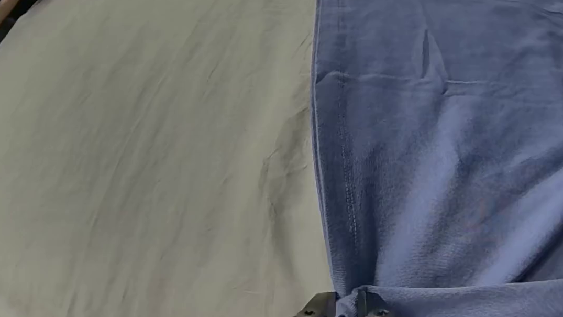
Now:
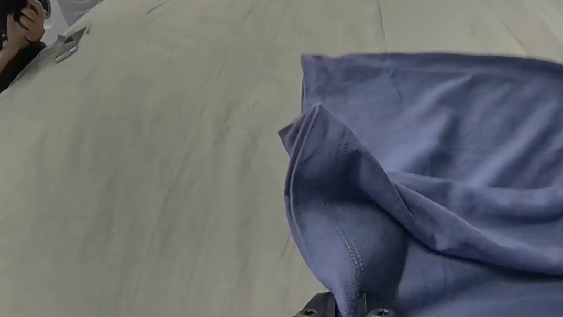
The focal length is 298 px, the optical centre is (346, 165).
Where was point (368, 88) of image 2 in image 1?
out of view
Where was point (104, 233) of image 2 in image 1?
[131, 62]
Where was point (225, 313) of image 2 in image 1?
[245, 92]
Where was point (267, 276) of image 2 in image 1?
[286, 63]
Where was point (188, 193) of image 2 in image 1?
[217, 21]
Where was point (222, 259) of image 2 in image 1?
[245, 55]
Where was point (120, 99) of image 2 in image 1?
out of view
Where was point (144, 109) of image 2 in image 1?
out of view
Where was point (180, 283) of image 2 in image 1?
[203, 78]
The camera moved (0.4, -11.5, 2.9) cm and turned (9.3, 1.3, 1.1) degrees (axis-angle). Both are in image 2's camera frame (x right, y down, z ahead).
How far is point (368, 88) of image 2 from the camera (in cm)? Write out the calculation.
In image 1: out of view, so can't triangulate
Depth by eye ≈ 30.4 cm
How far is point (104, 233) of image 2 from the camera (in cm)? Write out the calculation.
In image 1: (131, 62)
Lens distortion: too large to triangulate
Depth by eye ≈ 20.0 cm
